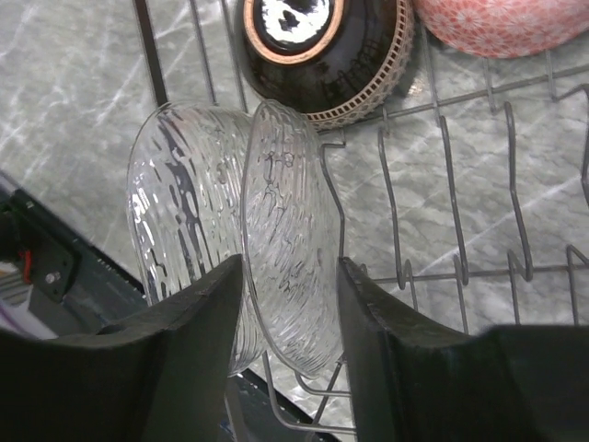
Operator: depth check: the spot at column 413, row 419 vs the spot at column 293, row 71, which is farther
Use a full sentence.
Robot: From the camera's viewpoint, the farther of the spot at column 413, row 419 and the spot at column 293, row 71 is the spot at column 293, row 71.
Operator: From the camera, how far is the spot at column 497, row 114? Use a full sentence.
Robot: Along the camera's viewing axis, the spot at column 497, row 114 is 22.9 cm out.
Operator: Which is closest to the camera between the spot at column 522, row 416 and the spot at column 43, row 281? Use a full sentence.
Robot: Comparing the spot at column 522, row 416 and the spot at column 43, row 281, the smaller distance from the camera belongs to the spot at column 522, row 416.
